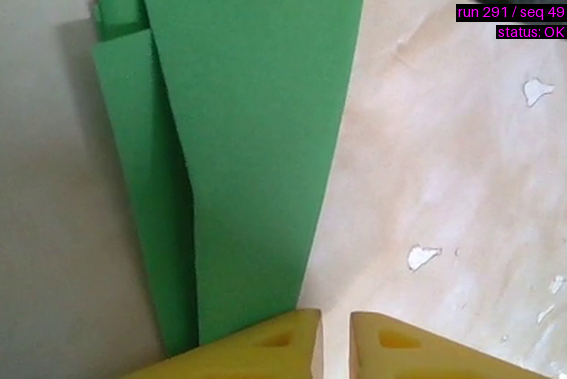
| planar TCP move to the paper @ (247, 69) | Left by 0.012 meters, then up by 0.046 meters |
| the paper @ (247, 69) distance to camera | 0.076 meters |
